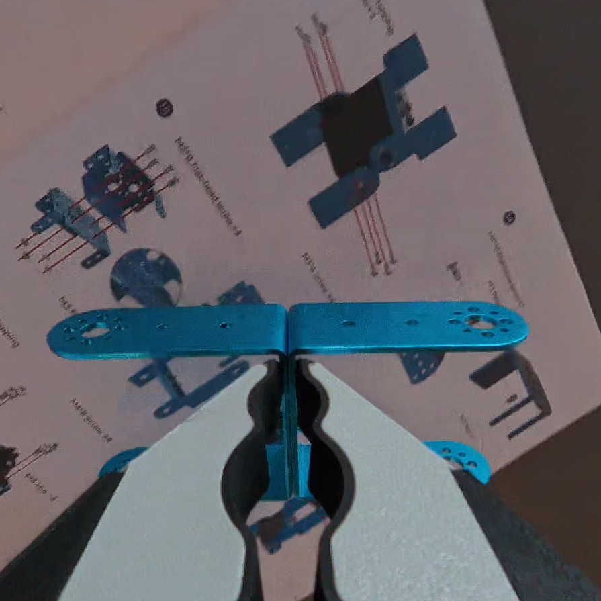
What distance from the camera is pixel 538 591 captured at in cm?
6.7

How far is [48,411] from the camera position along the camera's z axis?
194 millimetres

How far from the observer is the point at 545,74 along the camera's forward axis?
0.703ft

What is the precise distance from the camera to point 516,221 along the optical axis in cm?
22.1

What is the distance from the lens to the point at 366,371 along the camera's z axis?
8.58 inches

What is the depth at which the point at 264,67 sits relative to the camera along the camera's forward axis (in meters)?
0.194

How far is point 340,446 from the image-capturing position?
9.8 cm
